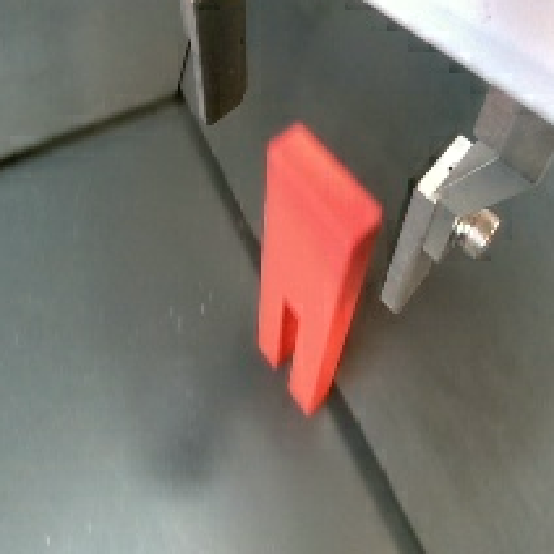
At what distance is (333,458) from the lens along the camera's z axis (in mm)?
194

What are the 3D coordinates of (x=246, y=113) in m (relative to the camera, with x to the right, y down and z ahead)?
(-0.019, -0.076, 0.251)

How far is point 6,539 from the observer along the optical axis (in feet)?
0.553

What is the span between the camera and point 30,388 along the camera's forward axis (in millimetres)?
197

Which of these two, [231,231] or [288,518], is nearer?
[288,518]

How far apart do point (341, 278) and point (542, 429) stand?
0.296 feet

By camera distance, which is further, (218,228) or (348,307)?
(218,228)

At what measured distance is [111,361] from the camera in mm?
207

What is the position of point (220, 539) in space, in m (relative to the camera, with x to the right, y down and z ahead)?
(-0.024, 0.084, 0.175)

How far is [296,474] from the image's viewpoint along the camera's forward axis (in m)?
0.189

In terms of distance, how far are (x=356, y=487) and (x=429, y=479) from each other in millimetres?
34

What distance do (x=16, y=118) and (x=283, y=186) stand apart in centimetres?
21.2

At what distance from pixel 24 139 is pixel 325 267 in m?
0.226

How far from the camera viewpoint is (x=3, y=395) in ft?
0.638

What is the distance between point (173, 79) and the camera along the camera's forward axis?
0.958ft

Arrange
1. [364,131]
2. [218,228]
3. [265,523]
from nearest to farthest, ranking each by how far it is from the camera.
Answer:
[265,523], [364,131], [218,228]

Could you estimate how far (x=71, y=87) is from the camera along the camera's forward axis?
0.266 m

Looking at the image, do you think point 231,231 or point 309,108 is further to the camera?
point 231,231

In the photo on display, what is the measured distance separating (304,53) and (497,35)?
0.590ft

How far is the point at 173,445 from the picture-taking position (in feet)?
0.626

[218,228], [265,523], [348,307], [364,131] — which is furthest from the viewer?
[218,228]

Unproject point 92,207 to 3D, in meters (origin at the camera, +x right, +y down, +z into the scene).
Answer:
(-0.114, -0.032, 0.251)
